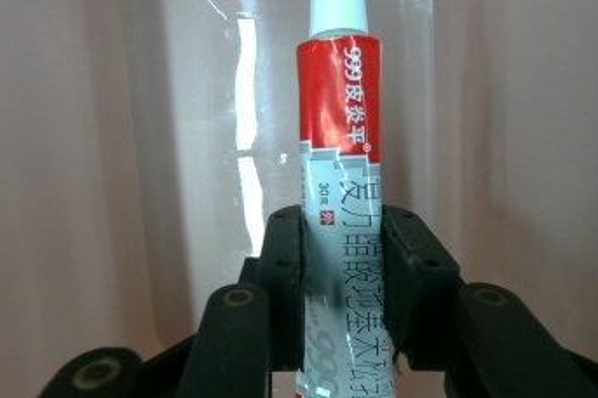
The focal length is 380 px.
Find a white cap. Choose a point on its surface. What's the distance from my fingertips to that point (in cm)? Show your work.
Where the fingertips would meet: pixel (342, 234), depth ≈ 11.4 cm
White cap: pixel (332, 18), depth ≈ 9.3 cm
Ahead = object depth - fingertip depth = 9.3 - 11.4 = -2.1 cm
Right of the fingertips ≈ -0.4 cm
Down from the fingertips ≈ -5.5 cm
Straight-line distance = sqrt(ahead^2 + right^2 + down^2) = sqrt((-2.1)^2 + (-0.4)^2 + (-5.5)^2) = 5.9 cm
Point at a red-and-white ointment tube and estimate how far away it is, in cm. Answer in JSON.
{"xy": [344, 388], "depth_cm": 9.3}
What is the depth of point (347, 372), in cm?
9.3
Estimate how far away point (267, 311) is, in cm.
6.6
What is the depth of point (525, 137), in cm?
17.1
